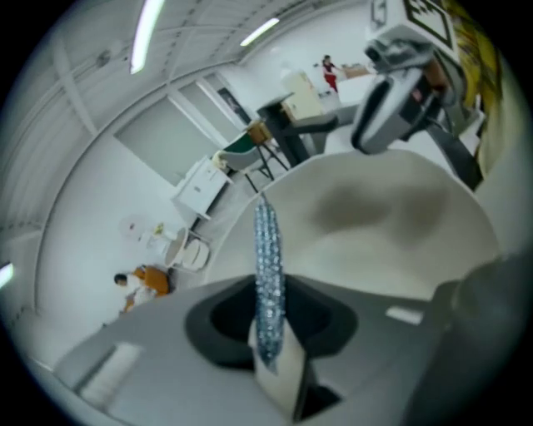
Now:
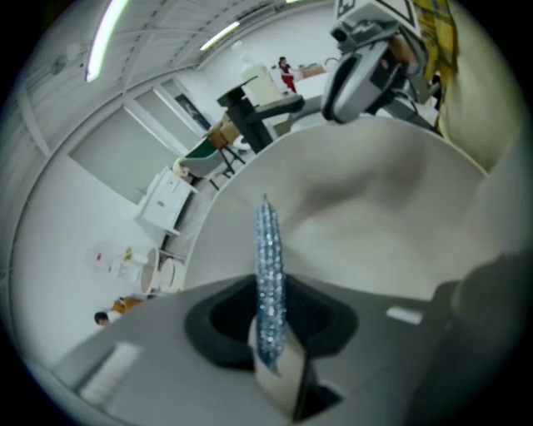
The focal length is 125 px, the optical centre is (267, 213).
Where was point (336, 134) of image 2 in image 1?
[362, 162]
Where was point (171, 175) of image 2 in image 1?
[210, 165]
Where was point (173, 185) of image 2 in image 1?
[211, 174]
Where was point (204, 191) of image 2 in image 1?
[238, 183]
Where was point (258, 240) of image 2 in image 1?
moved
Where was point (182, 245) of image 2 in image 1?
[211, 229]
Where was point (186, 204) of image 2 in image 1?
[220, 192]
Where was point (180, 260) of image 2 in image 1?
[206, 242]
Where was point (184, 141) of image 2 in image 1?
[225, 133]
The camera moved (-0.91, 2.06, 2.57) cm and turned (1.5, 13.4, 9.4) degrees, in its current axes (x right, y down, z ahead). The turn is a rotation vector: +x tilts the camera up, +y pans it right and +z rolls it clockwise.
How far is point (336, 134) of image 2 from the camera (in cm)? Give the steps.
In image 1: (362, 162)
Lens distortion: too large to triangulate
Depth ≈ 12.1 cm
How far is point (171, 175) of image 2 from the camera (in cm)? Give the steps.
In image 1: (210, 165)
Lens distortion: too large to triangulate
Depth ≈ 185.3 cm
